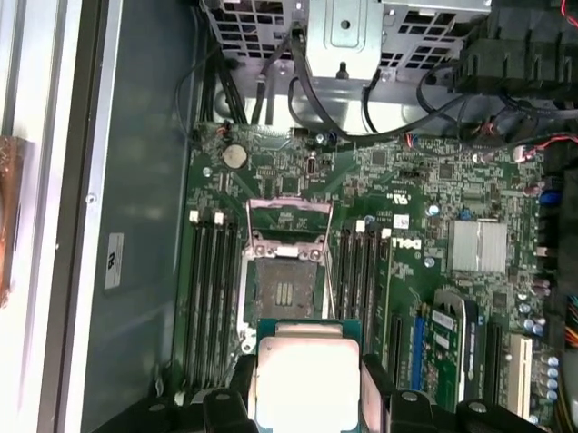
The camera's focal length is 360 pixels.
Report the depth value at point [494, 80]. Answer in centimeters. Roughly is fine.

24

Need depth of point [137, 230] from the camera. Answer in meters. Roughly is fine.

0.23

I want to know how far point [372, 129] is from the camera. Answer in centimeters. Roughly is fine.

32

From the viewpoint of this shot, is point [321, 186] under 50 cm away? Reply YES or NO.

YES

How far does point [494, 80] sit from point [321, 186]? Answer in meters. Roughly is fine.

0.15

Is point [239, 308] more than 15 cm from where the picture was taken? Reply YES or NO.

YES

